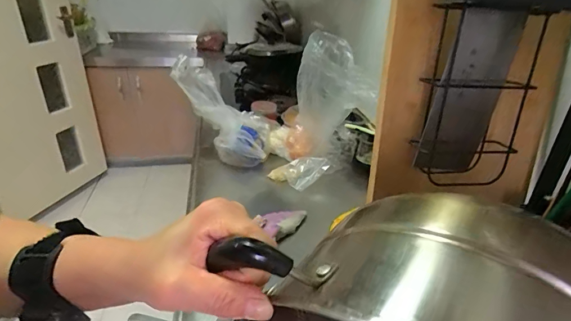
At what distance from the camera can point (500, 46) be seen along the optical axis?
1.435ft

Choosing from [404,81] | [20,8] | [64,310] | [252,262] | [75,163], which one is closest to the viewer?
[252,262]

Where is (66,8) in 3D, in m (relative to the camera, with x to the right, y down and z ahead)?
(-1.279, -0.891, 2.233)

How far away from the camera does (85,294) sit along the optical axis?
0.860 feet

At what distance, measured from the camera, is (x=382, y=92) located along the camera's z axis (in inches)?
19.72

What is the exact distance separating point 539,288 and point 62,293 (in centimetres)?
30.6

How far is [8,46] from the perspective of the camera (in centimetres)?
205.9

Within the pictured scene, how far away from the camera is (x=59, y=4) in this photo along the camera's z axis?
220.4 cm

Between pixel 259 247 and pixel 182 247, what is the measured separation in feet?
0.169

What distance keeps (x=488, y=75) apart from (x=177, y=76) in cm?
75.1

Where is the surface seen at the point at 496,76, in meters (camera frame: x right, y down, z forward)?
(0.281, -0.112, 0.478)

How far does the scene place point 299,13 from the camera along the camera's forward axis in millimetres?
2571

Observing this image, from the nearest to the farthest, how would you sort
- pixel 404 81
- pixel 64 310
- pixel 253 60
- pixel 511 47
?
pixel 64 310
pixel 511 47
pixel 404 81
pixel 253 60

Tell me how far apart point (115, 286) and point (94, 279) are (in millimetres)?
19

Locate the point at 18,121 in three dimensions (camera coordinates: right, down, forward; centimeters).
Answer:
(-154.3, -22.3, 220.0)

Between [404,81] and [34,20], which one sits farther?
[34,20]

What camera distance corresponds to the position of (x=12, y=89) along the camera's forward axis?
7.026 feet

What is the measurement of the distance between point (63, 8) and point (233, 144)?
1855 millimetres

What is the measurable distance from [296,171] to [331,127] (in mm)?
175

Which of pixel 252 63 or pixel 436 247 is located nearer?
pixel 436 247

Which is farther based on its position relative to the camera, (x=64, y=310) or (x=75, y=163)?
(x=75, y=163)

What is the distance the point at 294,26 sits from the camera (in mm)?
2497

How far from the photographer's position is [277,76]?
5.869 ft
